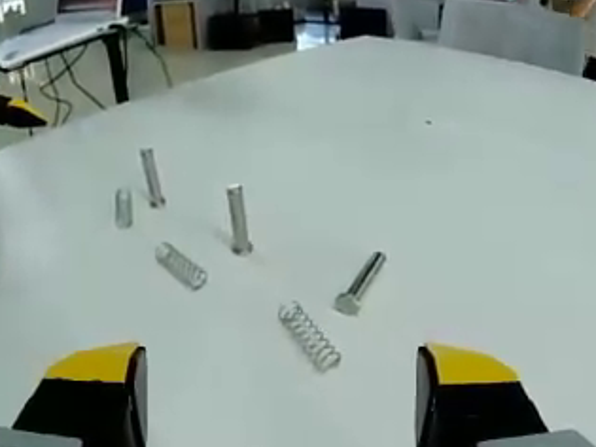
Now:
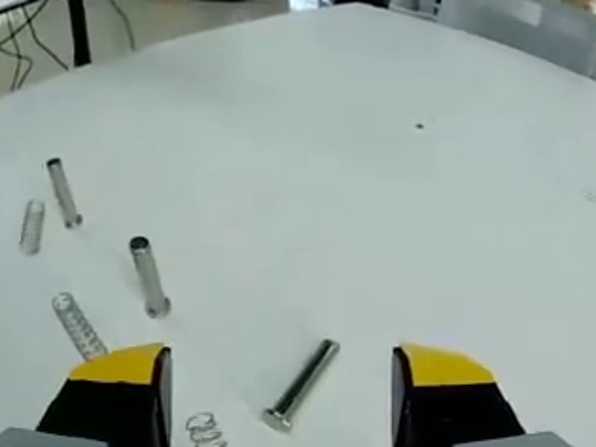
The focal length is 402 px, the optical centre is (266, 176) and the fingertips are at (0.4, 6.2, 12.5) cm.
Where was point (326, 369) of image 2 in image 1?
[380, 269]
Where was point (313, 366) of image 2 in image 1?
[369, 268]
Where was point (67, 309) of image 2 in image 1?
[167, 256]
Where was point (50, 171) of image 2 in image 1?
[143, 159]
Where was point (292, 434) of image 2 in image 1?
[360, 316]
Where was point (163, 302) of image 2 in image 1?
[247, 244]
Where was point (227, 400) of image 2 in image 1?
[307, 297]
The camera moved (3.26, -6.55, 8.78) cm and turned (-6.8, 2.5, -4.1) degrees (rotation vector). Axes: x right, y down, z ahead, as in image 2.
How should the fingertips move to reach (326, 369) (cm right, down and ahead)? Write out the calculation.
Match in image 1: (380, 269)
Lens distortion: too large to triangulate
Depth by eye ≈ 20.7 cm
Right of the camera ≈ 3.4 cm
Down from the camera ≈ 10.9 cm
From the fingertips = (right, down, depth) − fingertips = (3.4, 10.9, 20.7) − (0.4, 6.2, 12.5) = (3.0, 4.7, 8.2) cm
Would the fingertips close on that exact spot? no
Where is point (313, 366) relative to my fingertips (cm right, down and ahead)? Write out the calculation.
Match in image 1: (369, 268)
Lens distortion: too large to triangulate
Depth by eye ≈ 20.2 cm
Right of the camera ≈ 2.5 cm
Down from the camera ≈ 10.4 cm
From the fingertips = (right, down, depth) − fingertips = (2.5, 10.4, 20.2) − (0.4, 6.2, 12.5) = (2.1, 4.2, 7.7) cm
Would the fingertips close on that exact spot? no
